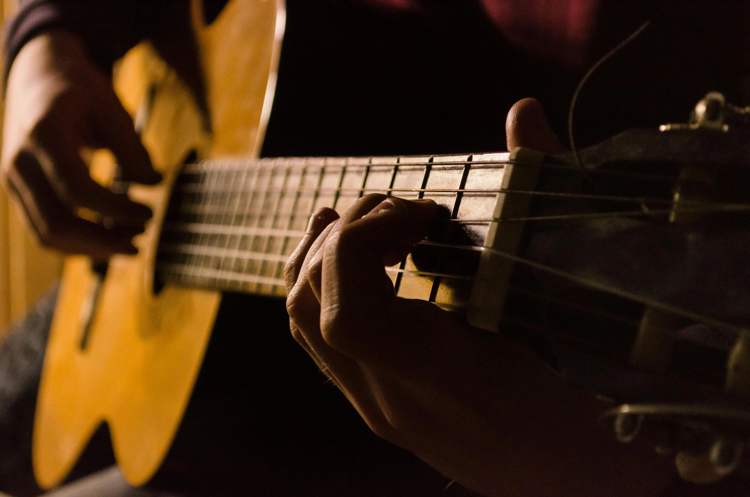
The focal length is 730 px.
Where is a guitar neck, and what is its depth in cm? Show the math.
Position in the image: (283, 201)
Endpoints: (166, 225), (493, 210)
Size in pixels = √((493 - 166)² + (225 - 210)²) = 327 px
Actual size ≈ 18.0 cm
Depth = focal length · actual size / size in pixels = 730 · 18.0 / 327 = 40.2 cm
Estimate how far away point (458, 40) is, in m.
0.45
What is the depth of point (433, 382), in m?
0.27
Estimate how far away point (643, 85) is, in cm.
35.0
